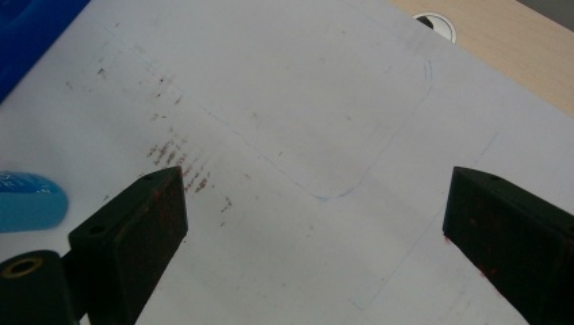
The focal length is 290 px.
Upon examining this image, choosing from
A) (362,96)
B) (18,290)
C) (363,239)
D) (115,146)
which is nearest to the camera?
(18,290)

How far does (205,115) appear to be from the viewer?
342mm

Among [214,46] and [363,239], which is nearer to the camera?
[363,239]

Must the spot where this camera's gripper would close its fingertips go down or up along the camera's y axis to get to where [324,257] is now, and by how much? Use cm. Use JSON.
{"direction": "down", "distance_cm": 8.9}

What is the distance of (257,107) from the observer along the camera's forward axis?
33.6 centimetres

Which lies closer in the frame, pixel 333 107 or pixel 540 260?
pixel 540 260

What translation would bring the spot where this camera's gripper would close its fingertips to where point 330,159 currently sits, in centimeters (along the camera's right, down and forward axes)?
(4.0, -1.3, 20.5)

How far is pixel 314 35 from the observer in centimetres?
34.2

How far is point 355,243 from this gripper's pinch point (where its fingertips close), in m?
0.211

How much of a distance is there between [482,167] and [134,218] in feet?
1.082

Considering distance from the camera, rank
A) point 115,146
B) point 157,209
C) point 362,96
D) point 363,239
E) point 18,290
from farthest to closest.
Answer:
point 115,146, point 362,96, point 363,239, point 157,209, point 18,290

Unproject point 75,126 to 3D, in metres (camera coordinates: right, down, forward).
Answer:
(-0.260, -0.045, 0.360)

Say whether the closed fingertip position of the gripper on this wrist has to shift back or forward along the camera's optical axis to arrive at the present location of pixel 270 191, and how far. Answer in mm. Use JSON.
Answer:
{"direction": "forward", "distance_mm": 207}

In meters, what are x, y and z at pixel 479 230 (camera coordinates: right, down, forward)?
(0.051, 0.018, 0.077)

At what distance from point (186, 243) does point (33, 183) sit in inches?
7.21

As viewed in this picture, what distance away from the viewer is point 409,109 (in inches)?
12.42

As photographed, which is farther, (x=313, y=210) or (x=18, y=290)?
(x=313, y=210)

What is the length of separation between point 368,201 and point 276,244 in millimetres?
106

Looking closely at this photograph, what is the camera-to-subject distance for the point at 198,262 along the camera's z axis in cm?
31.7

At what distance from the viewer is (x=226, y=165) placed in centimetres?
33.0

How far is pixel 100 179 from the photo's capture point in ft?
1.134

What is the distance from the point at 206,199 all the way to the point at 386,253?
199 mm

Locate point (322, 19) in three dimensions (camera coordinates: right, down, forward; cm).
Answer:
(4.4, -16.9, 34.4)

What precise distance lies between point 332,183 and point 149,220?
254 mm

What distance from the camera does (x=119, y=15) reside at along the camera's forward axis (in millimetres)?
378

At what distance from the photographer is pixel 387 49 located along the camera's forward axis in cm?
32.9

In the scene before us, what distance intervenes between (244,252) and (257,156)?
4.11 inches
